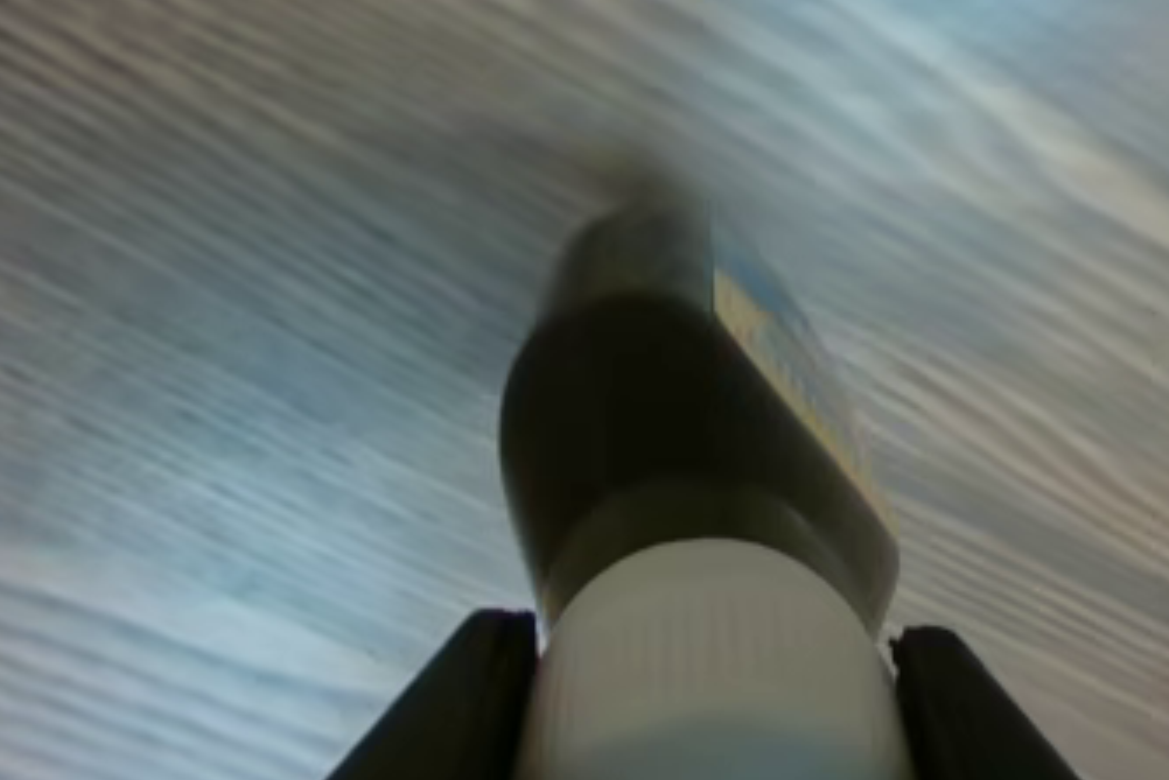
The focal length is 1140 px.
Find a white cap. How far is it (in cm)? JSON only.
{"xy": [715, 771], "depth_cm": 7.7}
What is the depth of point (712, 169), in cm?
20.3
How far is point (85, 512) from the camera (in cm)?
21.4
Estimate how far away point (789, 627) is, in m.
0.086
